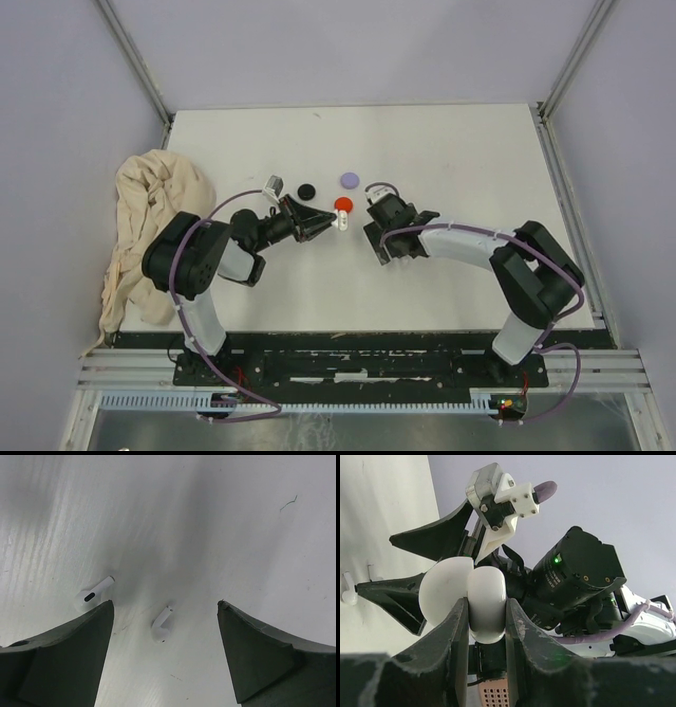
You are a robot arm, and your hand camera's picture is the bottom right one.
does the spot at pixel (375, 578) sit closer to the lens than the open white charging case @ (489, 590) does No
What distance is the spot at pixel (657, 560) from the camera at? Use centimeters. 85.0 centimeters
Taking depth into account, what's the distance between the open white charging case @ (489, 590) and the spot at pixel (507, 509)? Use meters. 0.090 meters
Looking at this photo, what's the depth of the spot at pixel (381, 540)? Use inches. 13.6 inches
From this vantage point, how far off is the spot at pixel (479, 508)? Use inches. 8.2 inches
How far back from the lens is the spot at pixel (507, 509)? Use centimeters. 20.3 centimeters
